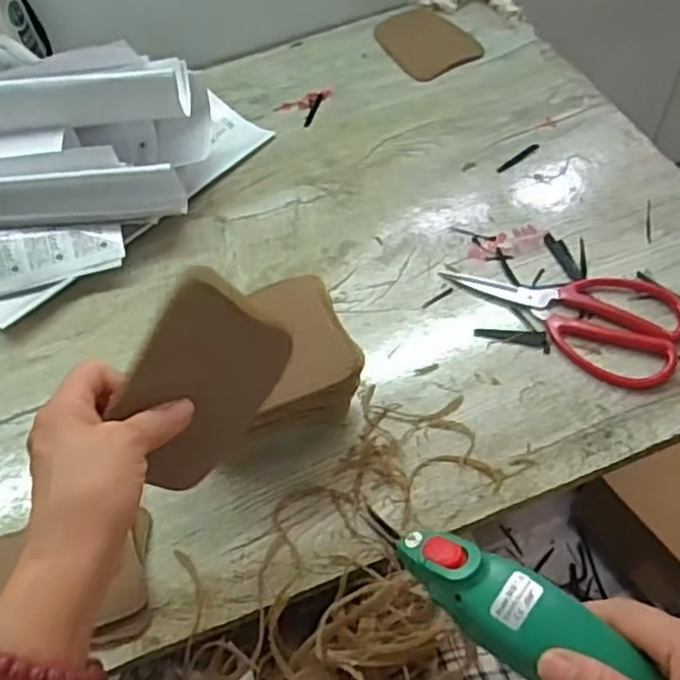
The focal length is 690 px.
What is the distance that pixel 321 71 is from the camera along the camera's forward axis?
0.797 m

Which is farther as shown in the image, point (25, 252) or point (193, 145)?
point (193, 145)

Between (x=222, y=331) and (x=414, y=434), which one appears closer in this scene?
(x=222, y=331)

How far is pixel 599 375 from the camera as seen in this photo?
531 millimetres

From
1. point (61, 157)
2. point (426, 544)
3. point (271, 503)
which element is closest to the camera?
point (426, 544)

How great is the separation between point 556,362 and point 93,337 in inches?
15.22

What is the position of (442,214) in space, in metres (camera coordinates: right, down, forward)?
(0.095, -0.116, 0.645)

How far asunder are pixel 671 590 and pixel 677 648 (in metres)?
0.654

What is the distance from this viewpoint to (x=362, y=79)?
77.8 centimetres

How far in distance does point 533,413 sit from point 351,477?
144 millimetres

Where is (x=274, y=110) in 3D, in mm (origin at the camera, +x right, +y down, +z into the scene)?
(-72, -252, 759)

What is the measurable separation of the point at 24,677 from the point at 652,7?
48.68 inches

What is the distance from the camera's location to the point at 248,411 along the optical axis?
16.50 inches

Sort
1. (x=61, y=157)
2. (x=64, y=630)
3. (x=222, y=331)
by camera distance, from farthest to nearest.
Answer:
(x=61, y=157)
(x=222, y=331)
(x=64, y=630)

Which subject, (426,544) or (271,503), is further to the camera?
(271,503)

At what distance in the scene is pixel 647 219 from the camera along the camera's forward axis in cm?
62.3

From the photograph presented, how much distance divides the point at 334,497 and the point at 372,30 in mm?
589

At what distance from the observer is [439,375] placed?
0.542 m

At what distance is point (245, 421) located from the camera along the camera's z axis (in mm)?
420

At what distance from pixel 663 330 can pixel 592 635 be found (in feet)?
0.969

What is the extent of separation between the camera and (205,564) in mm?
464

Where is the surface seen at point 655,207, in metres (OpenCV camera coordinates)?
(0.285, -0.120, 0.633)

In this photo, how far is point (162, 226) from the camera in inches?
25.60
